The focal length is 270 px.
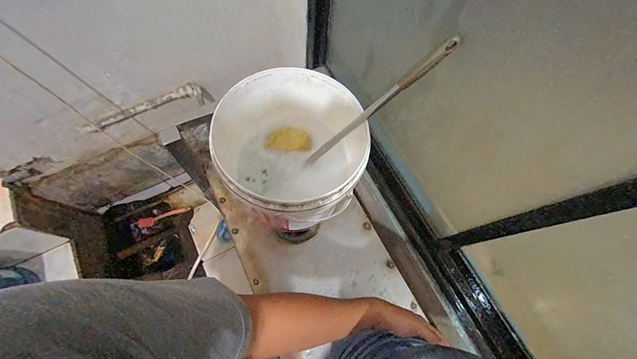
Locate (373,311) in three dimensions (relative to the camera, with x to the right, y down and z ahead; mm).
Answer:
(95, 229, 468)

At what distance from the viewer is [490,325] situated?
2.090ft

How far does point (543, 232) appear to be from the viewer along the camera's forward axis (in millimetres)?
807

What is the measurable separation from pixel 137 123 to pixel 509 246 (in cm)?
137.3

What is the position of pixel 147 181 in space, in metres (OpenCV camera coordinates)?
(-0.822, 0.009, 1.298)

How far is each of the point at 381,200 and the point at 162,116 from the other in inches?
34.28

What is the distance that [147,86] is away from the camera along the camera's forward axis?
898 millimetres

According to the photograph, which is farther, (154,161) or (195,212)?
(195,212)

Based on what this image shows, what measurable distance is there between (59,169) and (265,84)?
3.175 ft

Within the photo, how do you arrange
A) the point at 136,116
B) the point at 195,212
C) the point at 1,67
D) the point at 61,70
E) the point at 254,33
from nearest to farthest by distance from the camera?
the point at 1,67 < the point at 61,70 < the point at 136,116 < the point at 254,33 < the point at 195,212

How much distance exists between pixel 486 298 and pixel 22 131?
1398 millimetres

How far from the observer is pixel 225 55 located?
109.0 centimetres

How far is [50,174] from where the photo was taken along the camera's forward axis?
39.37 inches

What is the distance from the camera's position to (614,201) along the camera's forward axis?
299mm

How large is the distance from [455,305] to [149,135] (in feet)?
3.944

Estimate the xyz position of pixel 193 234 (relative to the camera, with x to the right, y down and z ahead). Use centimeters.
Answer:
(-64.6, 28.4, 139.6)

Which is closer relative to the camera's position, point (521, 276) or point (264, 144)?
point (264, 144)

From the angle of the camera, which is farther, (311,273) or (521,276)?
(521,276)

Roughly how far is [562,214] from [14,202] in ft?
5.134

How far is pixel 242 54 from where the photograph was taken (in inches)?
45.68

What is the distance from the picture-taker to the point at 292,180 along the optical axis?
66.4cm

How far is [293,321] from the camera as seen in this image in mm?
402

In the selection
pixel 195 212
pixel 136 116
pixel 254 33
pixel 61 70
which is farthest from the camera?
pixel 195 212
